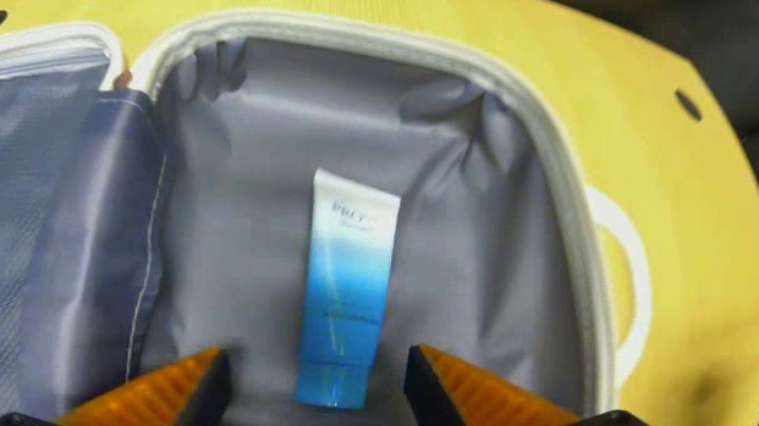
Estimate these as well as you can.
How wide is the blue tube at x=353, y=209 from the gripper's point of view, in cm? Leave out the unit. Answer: 3.5
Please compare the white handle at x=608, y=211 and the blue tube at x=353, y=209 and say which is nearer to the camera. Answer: blue tube
